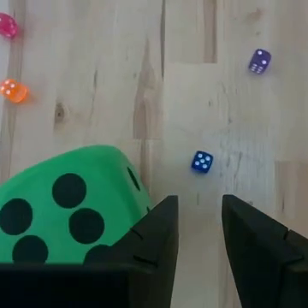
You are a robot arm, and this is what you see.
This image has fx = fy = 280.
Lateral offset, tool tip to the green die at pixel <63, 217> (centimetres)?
6.4 centimetres left
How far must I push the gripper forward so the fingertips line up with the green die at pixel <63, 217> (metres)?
0.018 metres
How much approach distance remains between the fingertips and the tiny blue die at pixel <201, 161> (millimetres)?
96 millimetres
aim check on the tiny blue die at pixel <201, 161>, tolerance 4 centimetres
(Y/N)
Y
